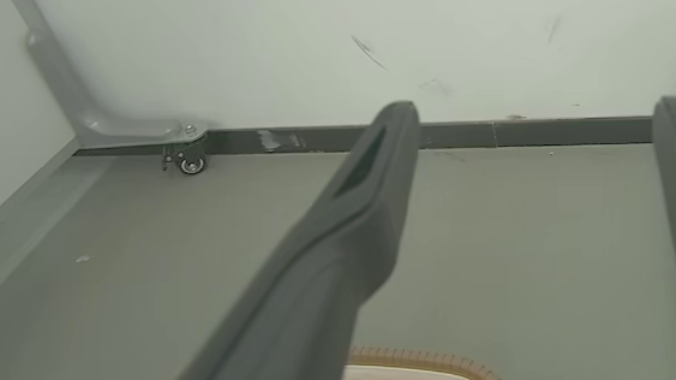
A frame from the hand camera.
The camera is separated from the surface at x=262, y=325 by 77 mm.
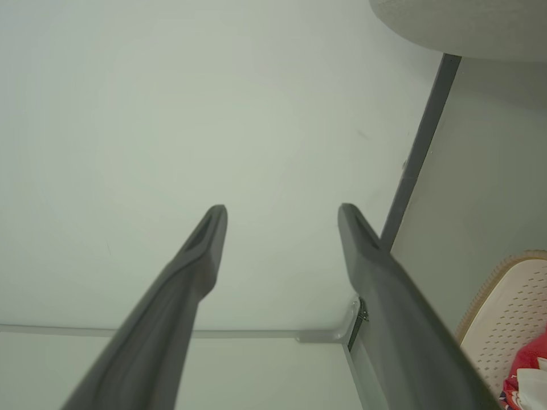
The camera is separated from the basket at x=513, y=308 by 387 mm.
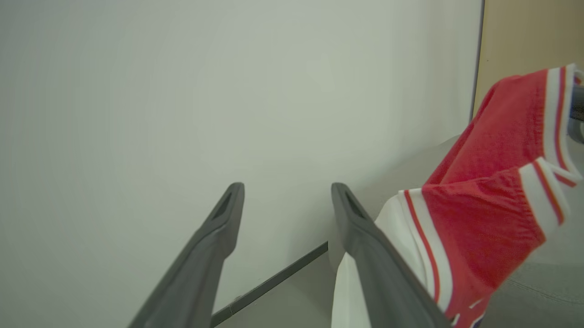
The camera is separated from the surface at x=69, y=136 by 443 mm.
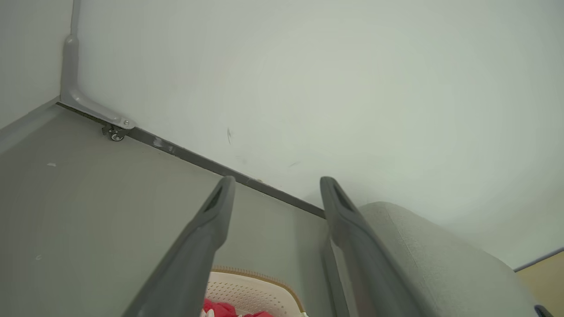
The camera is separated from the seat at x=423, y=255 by 565 mm.
